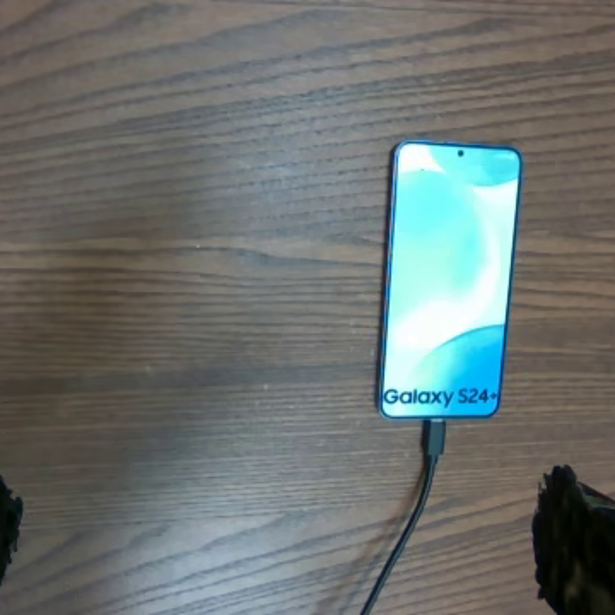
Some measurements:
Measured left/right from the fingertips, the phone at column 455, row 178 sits 4 in to the right.
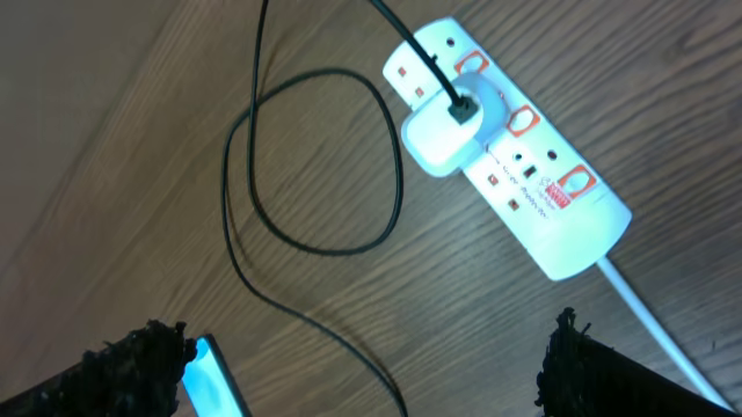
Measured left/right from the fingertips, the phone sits 7 in to the left.
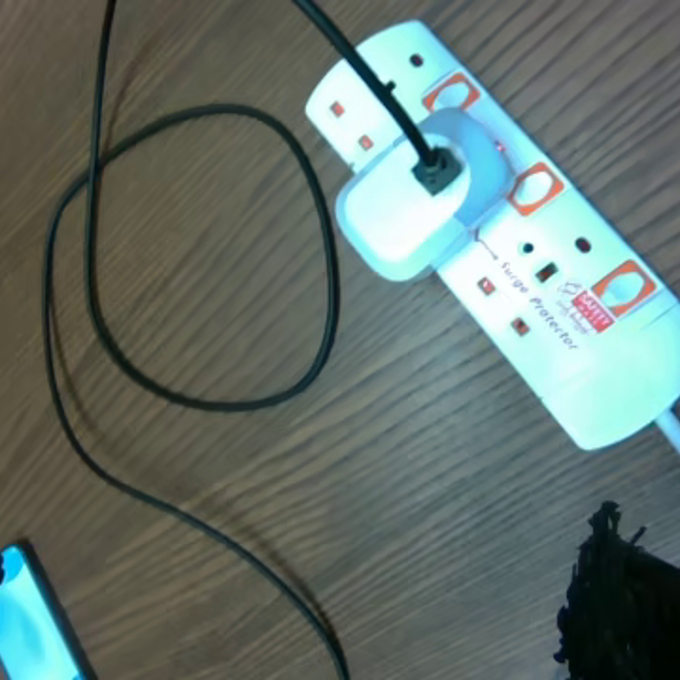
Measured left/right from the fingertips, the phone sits 7 in to the left.
